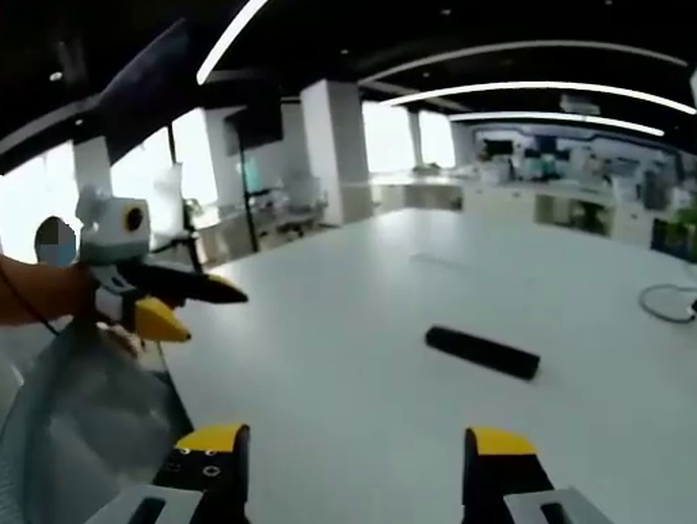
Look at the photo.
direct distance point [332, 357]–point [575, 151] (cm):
448.0
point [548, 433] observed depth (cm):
17.8
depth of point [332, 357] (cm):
34.6
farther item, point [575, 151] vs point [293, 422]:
point [575, 151]
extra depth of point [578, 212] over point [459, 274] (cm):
198.1
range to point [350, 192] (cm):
381.1
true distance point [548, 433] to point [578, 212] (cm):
351.4
